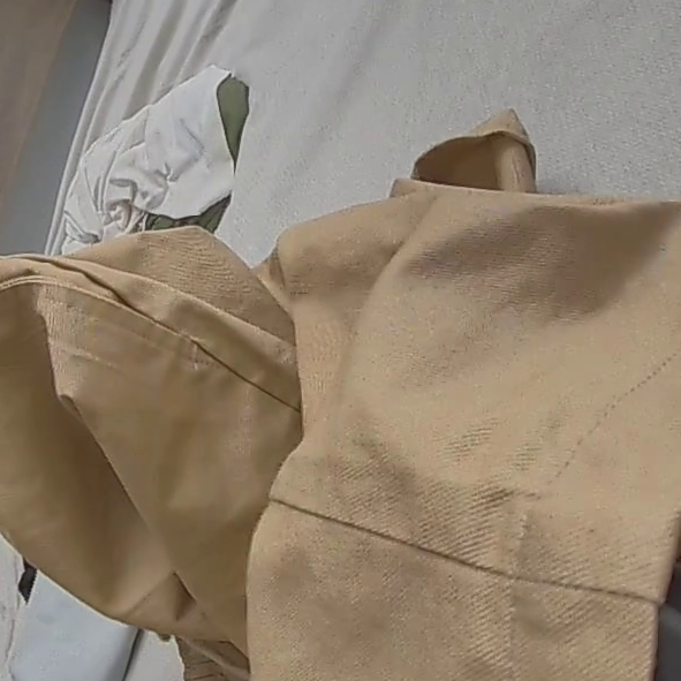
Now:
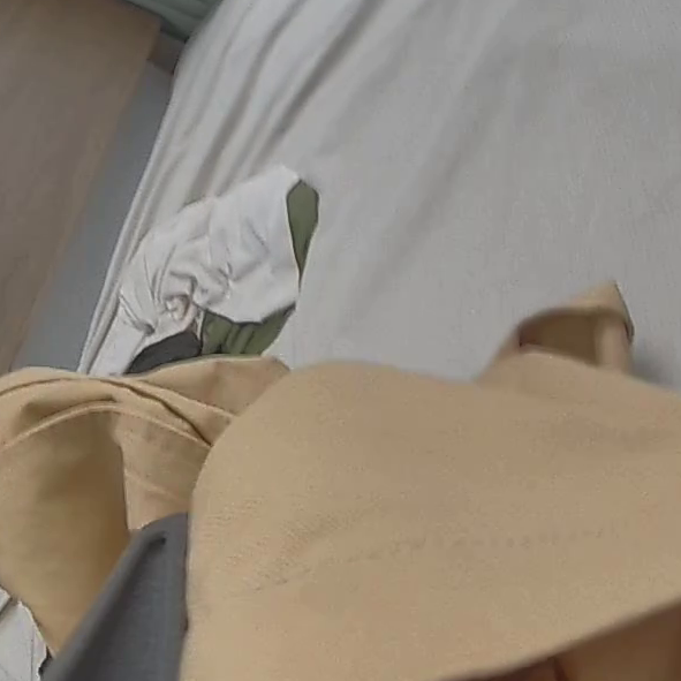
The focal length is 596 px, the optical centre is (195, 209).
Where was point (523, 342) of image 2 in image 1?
[423, 179]
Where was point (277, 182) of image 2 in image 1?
[207, 80]
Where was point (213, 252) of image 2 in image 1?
[150, 156]
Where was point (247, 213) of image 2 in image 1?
[180, 114]
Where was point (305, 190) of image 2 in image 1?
[235, 84]
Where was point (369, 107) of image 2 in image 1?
out of view
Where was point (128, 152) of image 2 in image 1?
[71, 83]
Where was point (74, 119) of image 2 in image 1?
[14, 53]
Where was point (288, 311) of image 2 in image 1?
[225, 202]
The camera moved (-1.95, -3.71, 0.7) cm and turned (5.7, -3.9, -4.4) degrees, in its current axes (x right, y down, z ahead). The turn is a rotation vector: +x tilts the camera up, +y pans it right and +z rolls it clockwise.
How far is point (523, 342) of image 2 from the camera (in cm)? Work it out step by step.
Same point in image 1: (423, 179)
Lens distortion: too large to triangulate
Depth ~ 20.4 cm
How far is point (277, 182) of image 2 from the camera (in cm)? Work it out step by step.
Same point in image 1: (207, 80)
Lens distortion: small
Without the rotation = (207, 80) rotated by (-5.7, 3.9, 4.4) degrees = (255, 143)
Shift in y = 143 - 182 = -39 px
Pixels from centre = 143 - 209 = -66 px
Depth = (focal length * move down - pixels from centre * move ahead) / shift = (596 * (-3.71) - (-66) * 0.7) / (-39) = (-2211.16 - (-46.2)) / (-39) = -2164.96 / (-39) = 55.5 cm
